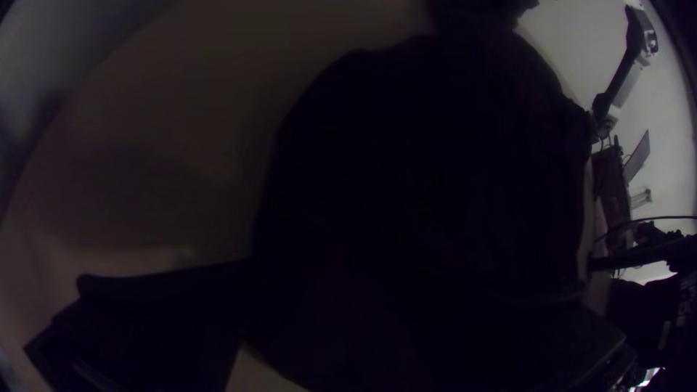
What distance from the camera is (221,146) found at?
0.15 meters

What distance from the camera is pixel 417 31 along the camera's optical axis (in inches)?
9.02

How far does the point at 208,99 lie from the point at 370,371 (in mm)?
195

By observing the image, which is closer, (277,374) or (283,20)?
(277,374)

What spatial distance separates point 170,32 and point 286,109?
5.71 inches

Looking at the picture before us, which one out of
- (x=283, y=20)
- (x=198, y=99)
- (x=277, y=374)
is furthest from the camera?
(x=283, y=20)

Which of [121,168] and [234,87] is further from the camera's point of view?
[234,87]

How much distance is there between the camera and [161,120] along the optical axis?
0.14m

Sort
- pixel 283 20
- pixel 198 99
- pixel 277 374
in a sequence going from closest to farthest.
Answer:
1. pixel 277 374
2. pixel 198 99
3. pixel 283 20

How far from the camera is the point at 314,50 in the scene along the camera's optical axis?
185 mm

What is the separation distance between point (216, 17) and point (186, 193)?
16.9 cm

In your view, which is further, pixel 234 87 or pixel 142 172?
pixel 234 87

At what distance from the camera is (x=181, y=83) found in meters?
0.15

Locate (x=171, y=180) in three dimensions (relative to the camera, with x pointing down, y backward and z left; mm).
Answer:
(-13, -135, 100)

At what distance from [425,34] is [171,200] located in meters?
0.29

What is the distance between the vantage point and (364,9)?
0.22 metres

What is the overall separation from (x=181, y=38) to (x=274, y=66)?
9.5 cm

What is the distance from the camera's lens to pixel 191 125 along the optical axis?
0.14 meters

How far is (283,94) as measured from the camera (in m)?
0.17

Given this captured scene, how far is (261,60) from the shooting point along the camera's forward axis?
16.9cm

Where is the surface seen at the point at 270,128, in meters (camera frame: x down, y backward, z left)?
(-0.049, -0.160, 0.040)

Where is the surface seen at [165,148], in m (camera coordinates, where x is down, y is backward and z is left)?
(-0.035, -0.137, 0.109)

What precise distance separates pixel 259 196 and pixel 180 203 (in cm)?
5.1
